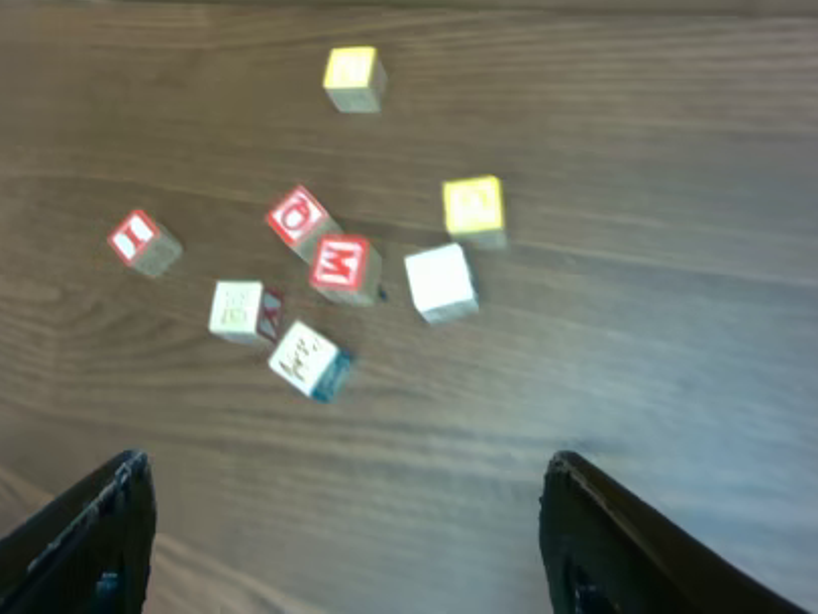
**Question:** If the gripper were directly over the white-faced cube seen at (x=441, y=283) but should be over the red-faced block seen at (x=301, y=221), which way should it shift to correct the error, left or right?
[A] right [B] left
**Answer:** [B]

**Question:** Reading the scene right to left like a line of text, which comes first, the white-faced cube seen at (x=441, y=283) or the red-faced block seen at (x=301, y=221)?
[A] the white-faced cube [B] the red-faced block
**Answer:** [A]

